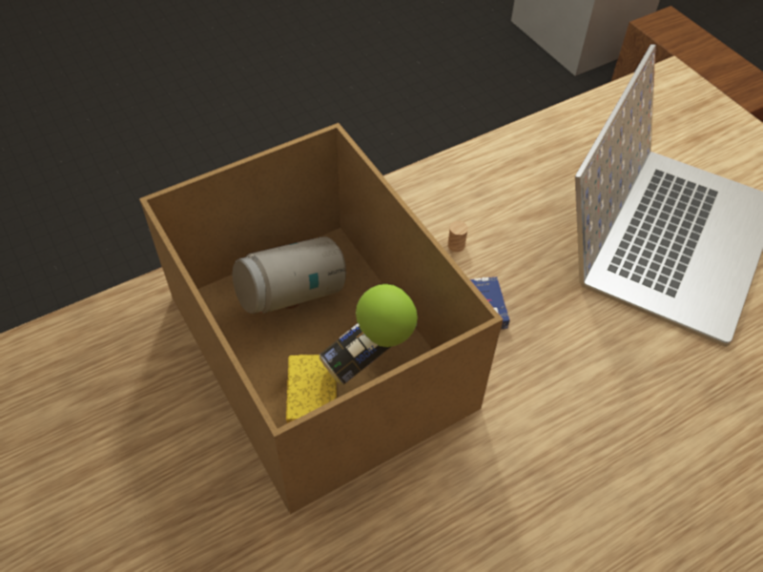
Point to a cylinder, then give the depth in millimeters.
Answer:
(457,236), 1246 millimeters

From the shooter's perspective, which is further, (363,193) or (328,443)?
(363,193)

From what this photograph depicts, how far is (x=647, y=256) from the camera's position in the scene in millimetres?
1260

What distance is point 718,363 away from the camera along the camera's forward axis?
1.16 m

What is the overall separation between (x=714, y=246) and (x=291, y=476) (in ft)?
2.60

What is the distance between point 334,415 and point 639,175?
787mm

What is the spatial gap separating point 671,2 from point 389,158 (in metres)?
1.53

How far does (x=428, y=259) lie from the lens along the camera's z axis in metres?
1.03

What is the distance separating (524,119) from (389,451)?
0.74 m

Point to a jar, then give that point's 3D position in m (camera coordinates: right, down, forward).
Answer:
(289, 275), at (-0.129, -0.015, 1.099)

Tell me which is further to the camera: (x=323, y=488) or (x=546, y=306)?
(x=546, y=306)

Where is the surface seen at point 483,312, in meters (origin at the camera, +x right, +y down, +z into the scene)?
(0.123, 0.032, 0.952)

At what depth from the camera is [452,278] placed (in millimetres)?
990

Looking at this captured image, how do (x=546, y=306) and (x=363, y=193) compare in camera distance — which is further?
(x=546, y=306)

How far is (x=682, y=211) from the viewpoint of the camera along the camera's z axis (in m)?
1.32

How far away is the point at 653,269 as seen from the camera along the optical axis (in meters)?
1.24

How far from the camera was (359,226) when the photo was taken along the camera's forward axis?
47.89 inches

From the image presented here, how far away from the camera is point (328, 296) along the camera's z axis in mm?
1214

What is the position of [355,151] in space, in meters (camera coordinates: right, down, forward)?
(-0.037, -0.189, 1.102)
